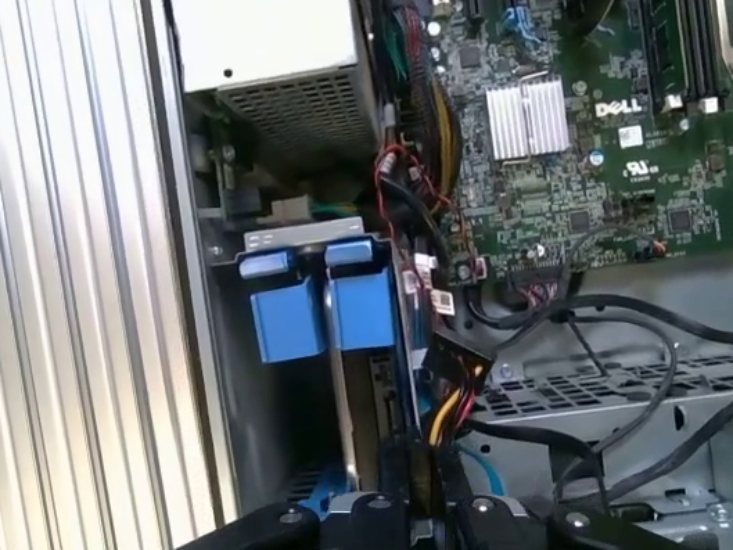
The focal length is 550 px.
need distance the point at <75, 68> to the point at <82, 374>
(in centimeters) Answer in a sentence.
The Euclidean distance from the point at <75, 68> to the point at <82, 374> measures 20.4 centimeters.
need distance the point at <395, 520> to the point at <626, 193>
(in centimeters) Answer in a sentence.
The Euclidean distance from the point at <395, 520> to the point at <626, 193> measures 28.7 centimeters.
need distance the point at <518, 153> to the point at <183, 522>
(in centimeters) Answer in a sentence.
The Euclidean distance from the point at <518, 153> to the point at <183, 522> measures 31.8 centimeters.
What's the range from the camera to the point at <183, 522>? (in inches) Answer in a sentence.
From where the picture was taken, the point at <183, 522> is about 14.0 inches away.
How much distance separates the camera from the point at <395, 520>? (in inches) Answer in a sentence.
The range from the camera to the point at <395, 520> is 3.9 inches.
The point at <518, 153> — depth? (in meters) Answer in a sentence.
Along the camera's viewing axis, the point at <518, 153> is 0.323 meters out.
